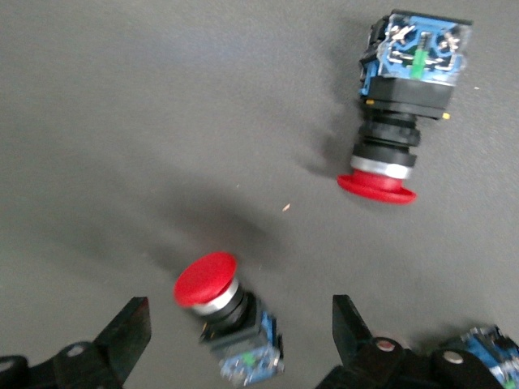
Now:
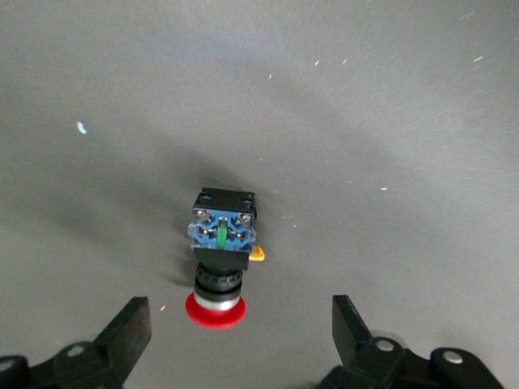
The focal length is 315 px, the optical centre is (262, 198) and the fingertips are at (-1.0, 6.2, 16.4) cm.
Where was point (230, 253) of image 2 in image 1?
[426, 87]
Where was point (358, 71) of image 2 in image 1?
out of view
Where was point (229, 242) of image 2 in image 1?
[427, 73]
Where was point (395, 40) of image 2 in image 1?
out of view
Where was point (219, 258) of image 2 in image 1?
[407, 96]
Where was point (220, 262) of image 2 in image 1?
[406, 102]
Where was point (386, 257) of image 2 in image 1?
out of view
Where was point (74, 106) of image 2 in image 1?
out of view
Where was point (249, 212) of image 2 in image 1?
[465, 24]
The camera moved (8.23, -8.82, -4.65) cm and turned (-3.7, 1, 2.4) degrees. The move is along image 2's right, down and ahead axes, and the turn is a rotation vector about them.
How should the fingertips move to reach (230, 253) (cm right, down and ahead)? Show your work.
Match in image 1: (426, 87)
Lens distortion: small
Without the rotation = (426, 87) rotated by (3.7, -1, -2.4) degrees = (418, 58)
Shift in y = 58 - 253 = -195 px
Pixels from centre = 58 - 198 = -140 px
Depth = (focal length × move down - pixels from centre × move ahead) / shift = (315 × (-8.82) - (-140) × (-4.65)) / (-195) = (-2778.3 - 651) / (-195) = -3429.3 / (-195) = 17.6 cm
Right of the camera = (x - centre x) × depth / focal length = (230 - 262) × 17.6 / 315 = -1.8 cm
Down from the camera = (y - centre y) × depth / focal length = (253 - 198) × 17.6 / 315 = 3.1 cm
Offset = (right, down, depth) - fingertips = (-1.8, 3.1, 17.6) - (-1.0, 6.2, 16.4) = (-0.8, -3.1, 1.2) cm
Between the fingers? no
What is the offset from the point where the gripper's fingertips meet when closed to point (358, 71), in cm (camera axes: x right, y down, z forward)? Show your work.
Match in image 1: out of view, so can't triangulate
Depth ≈ 16.8 cm
Right of the camera = (x - centre x) × depth / focal length = (358 - 262) × 16.8 / 315 = 5.1 cm
Down from the camera = (y - centre y) × depth / focal length = (71 - 198) × 16.8 / 315 = -6.8 cm
Offset = (right, down, depth) - fingertips = (5.1, -6.8, 16.8) - (-1.0, 6.2, 16.4) = (6.1, -13.0, 0.4) cm
Between the fingers? no
